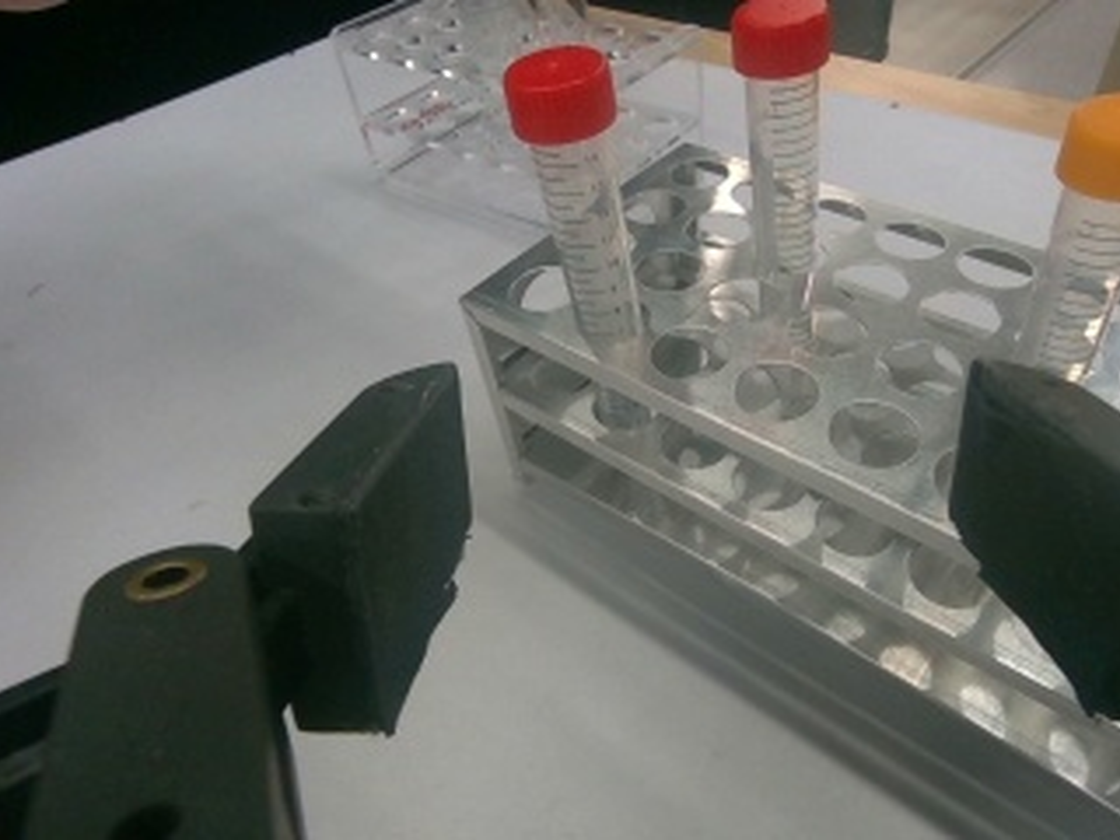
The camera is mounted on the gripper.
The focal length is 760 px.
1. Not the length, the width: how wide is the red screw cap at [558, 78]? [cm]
2.0 cm, roughly.
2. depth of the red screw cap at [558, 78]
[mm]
Its depth is about 142 mm.
